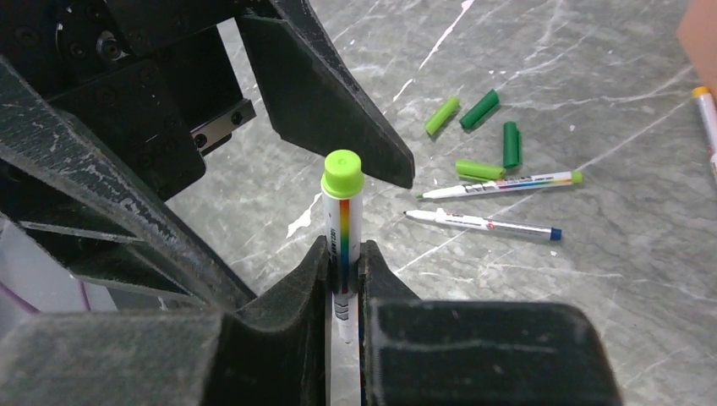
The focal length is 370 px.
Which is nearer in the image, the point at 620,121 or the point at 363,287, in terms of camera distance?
the point at 363,287

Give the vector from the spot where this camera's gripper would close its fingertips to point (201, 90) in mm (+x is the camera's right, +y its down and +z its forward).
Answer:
(-65, -67, 9)

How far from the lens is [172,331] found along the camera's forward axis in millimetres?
33

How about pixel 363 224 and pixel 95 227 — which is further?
pixel 363 224

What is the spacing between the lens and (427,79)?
0.381m

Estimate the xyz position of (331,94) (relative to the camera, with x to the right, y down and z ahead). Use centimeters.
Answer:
(-1.2, -3.7, 12.8)

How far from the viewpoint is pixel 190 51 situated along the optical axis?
0.148m

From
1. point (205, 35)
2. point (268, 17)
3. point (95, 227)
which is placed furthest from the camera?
point (205, 35)

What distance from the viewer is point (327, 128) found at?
0.142 metres

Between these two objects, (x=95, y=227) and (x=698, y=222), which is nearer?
(x=95, y=227)

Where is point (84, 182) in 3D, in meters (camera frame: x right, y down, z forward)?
(-0.066, -0.004, 0.085)

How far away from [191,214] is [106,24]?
0.386m

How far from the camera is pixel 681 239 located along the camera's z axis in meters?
0.258

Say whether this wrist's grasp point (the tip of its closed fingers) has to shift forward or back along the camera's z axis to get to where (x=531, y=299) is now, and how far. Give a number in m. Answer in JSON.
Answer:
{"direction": "forward", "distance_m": 0.137}

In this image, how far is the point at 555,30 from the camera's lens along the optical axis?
1.113 feet

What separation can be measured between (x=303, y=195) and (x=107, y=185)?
0.319 meters

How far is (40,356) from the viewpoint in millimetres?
31

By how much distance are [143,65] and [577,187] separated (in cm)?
30.3

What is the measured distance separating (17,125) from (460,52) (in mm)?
366

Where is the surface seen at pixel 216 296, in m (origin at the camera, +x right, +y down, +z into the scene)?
(-0.038, 0.024, 0.094)

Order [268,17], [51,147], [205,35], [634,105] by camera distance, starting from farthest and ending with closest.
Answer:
[634,105], [205,35], [268,17], [51,147]

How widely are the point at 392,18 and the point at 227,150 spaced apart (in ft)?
0.863

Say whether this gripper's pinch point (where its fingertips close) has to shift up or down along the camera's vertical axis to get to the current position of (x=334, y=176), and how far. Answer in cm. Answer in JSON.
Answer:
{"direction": "up", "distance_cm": 2.5}

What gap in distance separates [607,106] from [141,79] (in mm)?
332

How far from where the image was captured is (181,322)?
3.4cm

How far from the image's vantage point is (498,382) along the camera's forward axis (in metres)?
0.029

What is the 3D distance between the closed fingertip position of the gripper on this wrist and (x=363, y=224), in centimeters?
21.5
